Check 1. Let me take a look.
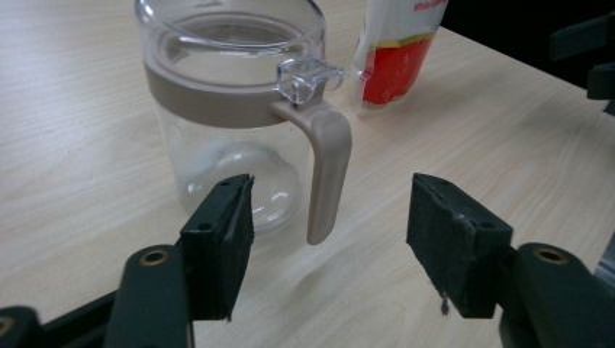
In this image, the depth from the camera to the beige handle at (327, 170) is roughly 0.125 meters.
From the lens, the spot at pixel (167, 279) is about 0.062 meters away.
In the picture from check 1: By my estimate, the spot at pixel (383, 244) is 0.186 meters from the camera.
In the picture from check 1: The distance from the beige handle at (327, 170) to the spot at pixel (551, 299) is 0.082 meters.
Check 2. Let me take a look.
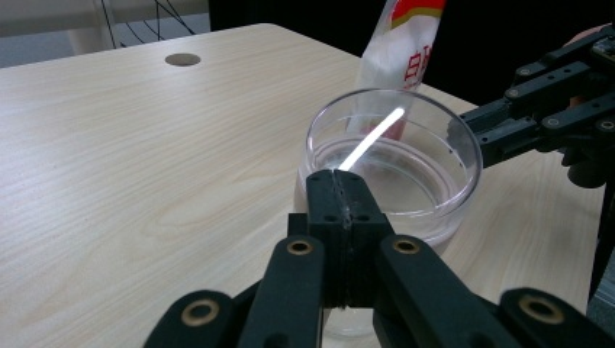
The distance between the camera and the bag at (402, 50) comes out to 0.224 meters.
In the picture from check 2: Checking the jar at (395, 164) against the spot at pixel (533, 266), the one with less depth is the jar at (395, 164).
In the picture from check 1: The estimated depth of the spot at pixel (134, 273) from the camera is 0.064 meters.
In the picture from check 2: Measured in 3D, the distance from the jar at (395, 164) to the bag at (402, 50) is 0.108 meters.
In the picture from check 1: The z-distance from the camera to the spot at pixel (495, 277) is 0.073 meters.
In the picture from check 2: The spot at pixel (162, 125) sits 0.322 meters from the camera.
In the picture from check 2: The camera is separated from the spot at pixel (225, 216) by 0.242 meters.
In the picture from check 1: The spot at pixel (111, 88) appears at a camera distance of 0.260 meters.
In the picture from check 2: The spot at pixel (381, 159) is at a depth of 0.161 meters.
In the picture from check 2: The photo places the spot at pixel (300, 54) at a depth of 0.533 meters.
